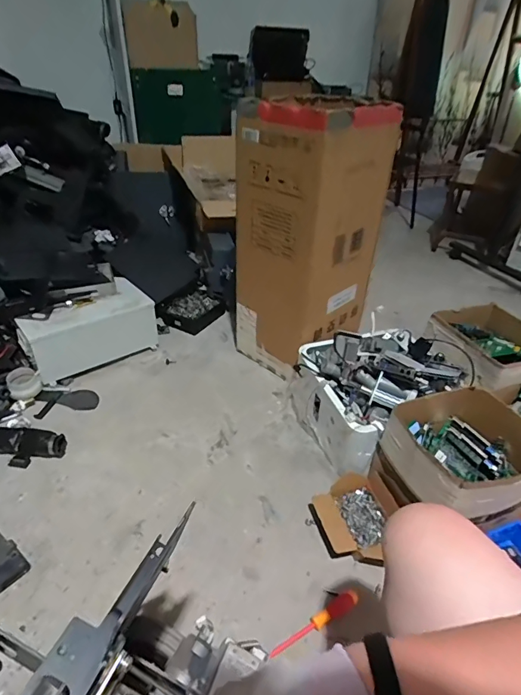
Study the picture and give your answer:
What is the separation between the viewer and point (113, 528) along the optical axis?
1034 mm

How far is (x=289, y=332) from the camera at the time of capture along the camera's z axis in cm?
135.3

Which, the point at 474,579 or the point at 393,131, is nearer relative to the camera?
the point at 474,579

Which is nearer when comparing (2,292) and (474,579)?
(474,579)

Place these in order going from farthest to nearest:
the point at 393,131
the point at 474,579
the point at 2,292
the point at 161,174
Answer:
the point at 161,174, the point at 2,292, the point at 393,131, the point at 474,579

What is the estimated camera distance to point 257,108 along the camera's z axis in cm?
105.3

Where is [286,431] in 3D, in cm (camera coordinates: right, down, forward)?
(8.0, 25.8, 130.2)

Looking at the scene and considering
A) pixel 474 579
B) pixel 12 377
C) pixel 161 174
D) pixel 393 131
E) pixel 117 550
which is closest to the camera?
pixel 474 579

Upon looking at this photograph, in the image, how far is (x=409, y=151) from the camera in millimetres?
2220

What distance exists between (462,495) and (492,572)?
0.380m

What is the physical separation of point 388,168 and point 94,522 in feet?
4.019

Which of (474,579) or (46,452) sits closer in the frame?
(474,579)

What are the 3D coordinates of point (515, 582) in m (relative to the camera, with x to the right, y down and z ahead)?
(0.285, 0.263, 0.472)

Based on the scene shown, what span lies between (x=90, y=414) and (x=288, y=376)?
0.658 m

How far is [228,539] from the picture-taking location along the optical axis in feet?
3.317

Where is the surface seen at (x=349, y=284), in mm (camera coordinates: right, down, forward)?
(289, -205, 1377)

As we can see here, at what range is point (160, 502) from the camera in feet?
3.577

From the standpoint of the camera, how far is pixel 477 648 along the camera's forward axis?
14.92 inches

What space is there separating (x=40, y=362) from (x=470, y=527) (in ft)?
4.296

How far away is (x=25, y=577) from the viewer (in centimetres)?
92.5

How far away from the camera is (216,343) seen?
1671mm

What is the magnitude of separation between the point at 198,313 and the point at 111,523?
2.857 ft

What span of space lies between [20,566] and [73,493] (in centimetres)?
21.2
